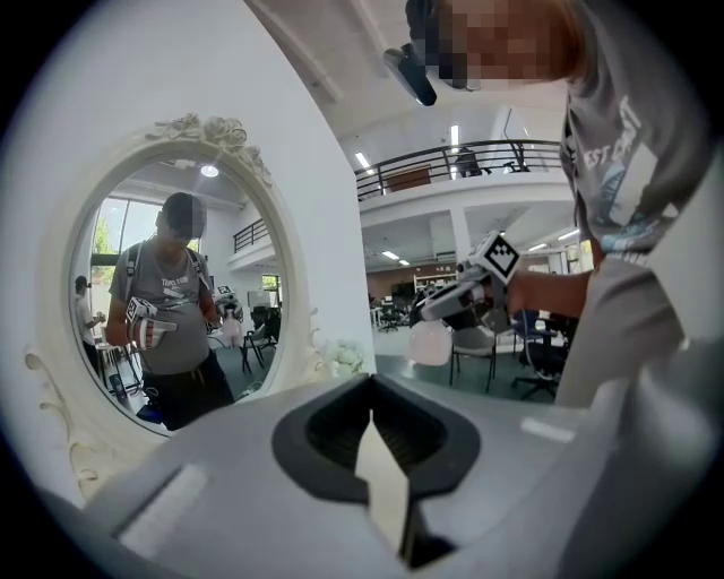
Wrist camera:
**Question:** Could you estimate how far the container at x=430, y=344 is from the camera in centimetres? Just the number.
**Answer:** 24

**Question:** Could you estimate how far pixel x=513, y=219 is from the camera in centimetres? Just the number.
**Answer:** 302

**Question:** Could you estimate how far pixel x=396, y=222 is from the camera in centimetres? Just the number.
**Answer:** 304

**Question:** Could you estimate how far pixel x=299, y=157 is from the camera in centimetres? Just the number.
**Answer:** 62

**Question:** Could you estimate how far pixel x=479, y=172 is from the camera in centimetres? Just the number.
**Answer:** 258

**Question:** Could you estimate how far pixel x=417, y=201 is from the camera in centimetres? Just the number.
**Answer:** 269

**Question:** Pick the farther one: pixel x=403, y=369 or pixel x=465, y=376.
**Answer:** pixel x=403, y=369

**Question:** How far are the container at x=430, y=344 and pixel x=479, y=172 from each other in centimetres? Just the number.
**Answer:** 399

